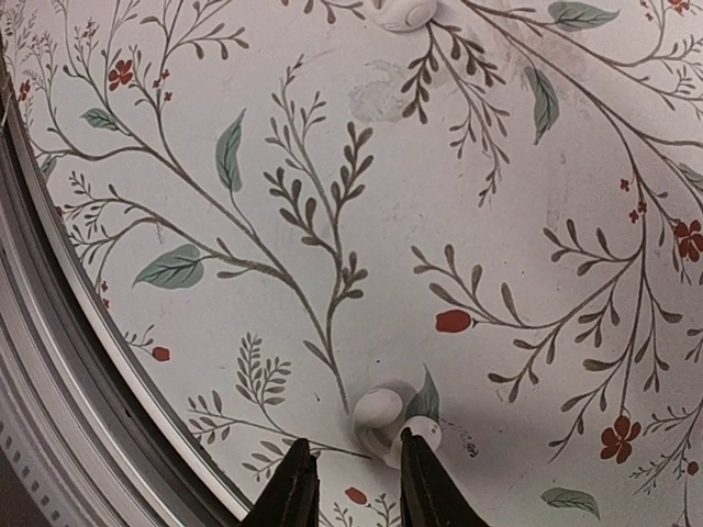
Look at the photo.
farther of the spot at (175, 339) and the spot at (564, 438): The spot at (175, 339).
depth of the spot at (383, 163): 111 millimeters.
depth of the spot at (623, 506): 96 millimeters.
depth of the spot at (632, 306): 97 millimeters.
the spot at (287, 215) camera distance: 116 millimeters.
